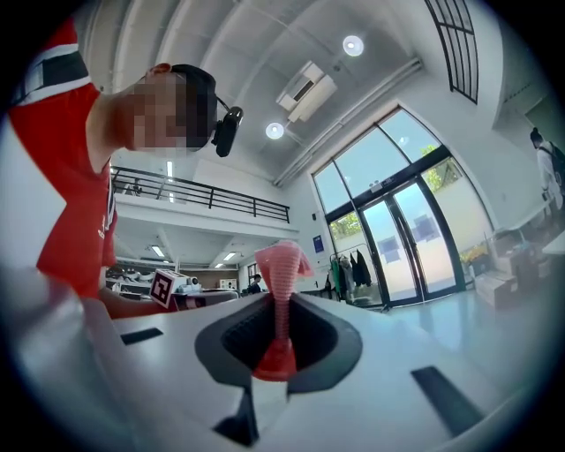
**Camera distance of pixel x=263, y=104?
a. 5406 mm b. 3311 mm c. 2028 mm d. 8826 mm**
b. 3311 mm

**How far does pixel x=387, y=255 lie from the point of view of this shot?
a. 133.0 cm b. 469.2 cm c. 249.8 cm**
c. 249.8 cm

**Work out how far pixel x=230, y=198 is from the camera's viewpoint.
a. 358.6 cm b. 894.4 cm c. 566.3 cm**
a. 358.6 cm

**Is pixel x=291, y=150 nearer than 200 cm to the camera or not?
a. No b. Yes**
a. No

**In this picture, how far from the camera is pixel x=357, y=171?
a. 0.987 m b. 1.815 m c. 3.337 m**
c. 3.337 m

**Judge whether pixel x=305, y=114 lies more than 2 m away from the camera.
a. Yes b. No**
a. Yes

